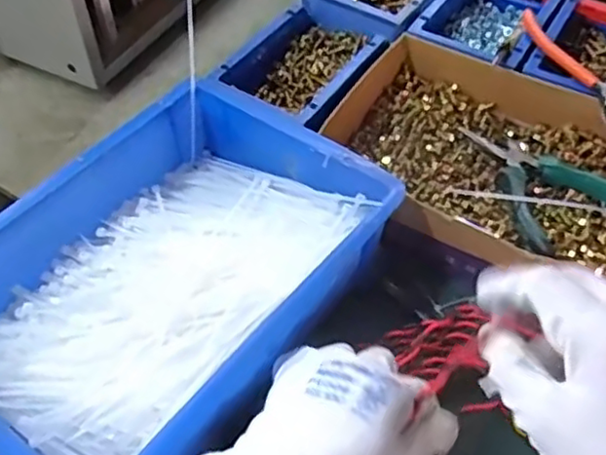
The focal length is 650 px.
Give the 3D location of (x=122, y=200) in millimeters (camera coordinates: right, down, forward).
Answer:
(-144, -22, 514)

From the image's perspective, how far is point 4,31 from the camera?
2.184 feet

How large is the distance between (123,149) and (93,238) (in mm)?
70

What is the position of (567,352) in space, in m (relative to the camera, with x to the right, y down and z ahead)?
(0.111, 0.052, 0.275)

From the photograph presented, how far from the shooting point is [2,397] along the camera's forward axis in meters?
0.40

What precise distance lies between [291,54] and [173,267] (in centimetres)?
25.6

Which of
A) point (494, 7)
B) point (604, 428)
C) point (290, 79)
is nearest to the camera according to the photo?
point (604, 428)

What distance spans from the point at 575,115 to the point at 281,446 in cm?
40.4

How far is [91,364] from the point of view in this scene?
405 mm

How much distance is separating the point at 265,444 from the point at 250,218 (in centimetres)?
21.5

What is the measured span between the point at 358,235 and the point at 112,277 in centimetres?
17.3

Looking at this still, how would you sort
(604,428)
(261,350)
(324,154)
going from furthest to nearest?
(324,154) → (261,350) → (604,428)

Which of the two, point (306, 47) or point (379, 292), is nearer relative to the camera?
point (379, 292)

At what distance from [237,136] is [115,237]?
0.413 feet

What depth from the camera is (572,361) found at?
0.27 m

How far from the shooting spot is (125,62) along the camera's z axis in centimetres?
67.3

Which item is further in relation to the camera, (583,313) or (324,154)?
(324,154)

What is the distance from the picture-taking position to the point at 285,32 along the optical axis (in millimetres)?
601

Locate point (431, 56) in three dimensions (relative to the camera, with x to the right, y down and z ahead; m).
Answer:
(0.114, -0.153, 0.588)

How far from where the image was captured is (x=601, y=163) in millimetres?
534

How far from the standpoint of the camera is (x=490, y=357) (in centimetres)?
31.5

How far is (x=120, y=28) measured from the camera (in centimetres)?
70.6

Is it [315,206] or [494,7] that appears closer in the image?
[315,206]
